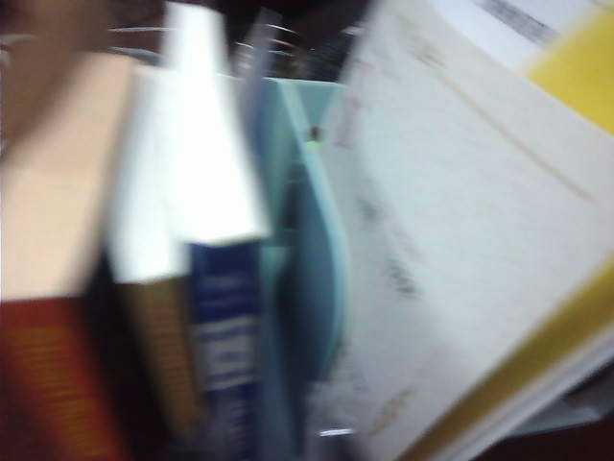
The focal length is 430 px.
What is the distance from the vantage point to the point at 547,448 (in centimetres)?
31.6

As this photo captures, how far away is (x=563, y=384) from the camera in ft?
0.44

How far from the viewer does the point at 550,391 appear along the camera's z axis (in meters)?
0.14
